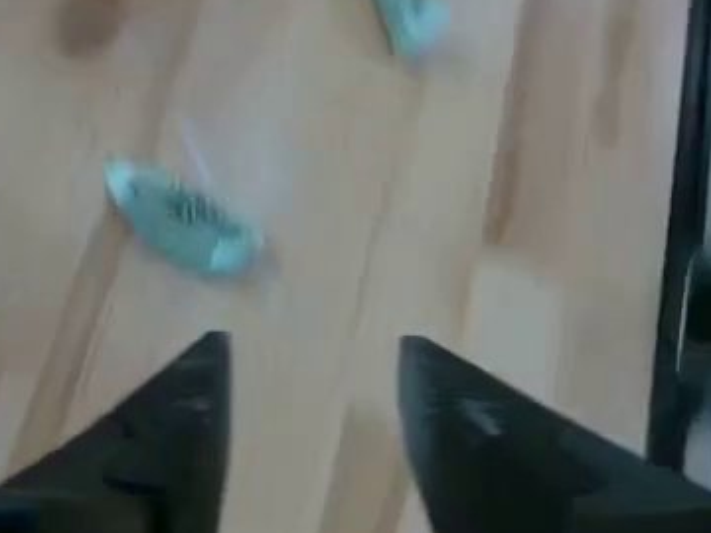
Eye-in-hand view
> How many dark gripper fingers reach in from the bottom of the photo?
Two
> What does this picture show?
A blurry view from above of small teal items lying on a light wooden surface, with dark gripper fingers at the bottom.
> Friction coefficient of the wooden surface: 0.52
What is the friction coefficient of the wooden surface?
The friction coefficient of the wooden surface is 0.52.
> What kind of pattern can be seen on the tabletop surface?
Wood grain
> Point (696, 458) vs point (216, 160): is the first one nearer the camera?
No.
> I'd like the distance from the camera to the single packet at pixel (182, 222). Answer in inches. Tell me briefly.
It's 7.4 inches away.
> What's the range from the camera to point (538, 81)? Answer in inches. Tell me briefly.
Point (538, 81) sits about 11.0 inches away.
